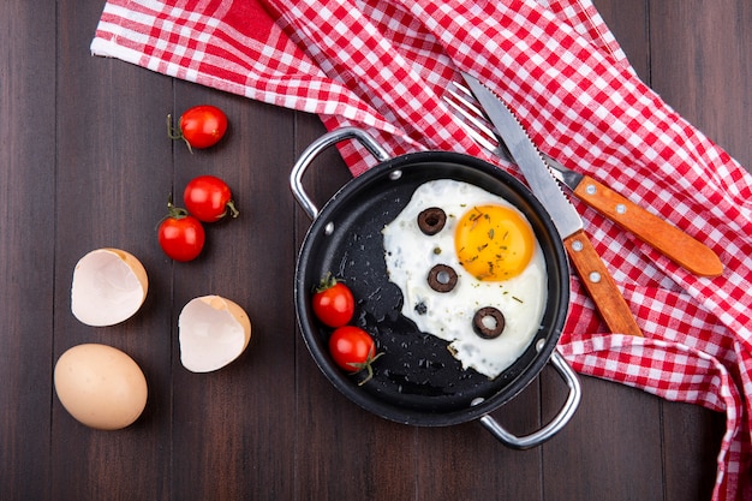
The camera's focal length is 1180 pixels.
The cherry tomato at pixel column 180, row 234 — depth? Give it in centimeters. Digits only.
69.8
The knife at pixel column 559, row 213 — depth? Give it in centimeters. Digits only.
69.6
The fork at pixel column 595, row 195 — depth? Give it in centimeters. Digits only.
70.3
